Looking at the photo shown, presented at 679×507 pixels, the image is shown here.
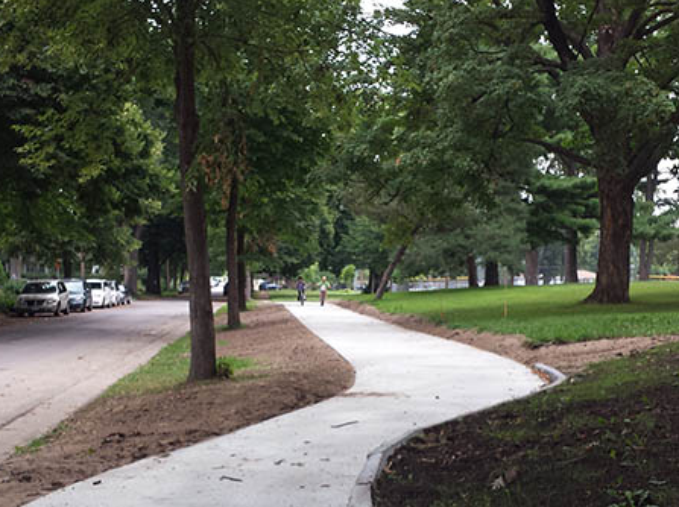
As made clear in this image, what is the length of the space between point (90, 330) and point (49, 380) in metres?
14.0

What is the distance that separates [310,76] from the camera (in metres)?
12.2

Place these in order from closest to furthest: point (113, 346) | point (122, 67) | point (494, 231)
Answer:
1. point (122, 67)
2. point (113, 346)
3. point (494, 231)

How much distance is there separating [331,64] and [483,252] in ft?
120

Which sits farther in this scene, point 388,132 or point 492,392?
point 388,132

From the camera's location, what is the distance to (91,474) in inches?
292

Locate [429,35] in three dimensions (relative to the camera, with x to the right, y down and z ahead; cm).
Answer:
(226, -547, 2409)

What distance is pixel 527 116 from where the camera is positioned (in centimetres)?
2272

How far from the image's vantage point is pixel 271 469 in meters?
7.38

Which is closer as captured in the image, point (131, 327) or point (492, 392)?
point (492, 392)

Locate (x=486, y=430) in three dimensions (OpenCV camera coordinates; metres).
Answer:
(1.21, 1.46, 7.55)

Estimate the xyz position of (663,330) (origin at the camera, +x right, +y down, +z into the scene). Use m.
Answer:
(5.52, 1.32, 15.88)

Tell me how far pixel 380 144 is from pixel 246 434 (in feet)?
56.5

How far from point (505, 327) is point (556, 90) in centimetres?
561

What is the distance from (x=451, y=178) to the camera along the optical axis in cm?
2351

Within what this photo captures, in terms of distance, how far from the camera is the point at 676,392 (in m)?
7.31

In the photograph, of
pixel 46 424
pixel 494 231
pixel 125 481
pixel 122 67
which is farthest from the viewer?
pixel 494 231

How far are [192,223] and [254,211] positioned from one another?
15190 mm

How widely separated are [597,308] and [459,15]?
7.76 m

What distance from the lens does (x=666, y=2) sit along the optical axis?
21675 millimetres

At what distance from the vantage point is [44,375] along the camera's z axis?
619 inches

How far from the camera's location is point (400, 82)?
13916 mm

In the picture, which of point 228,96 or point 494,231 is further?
point 494,231
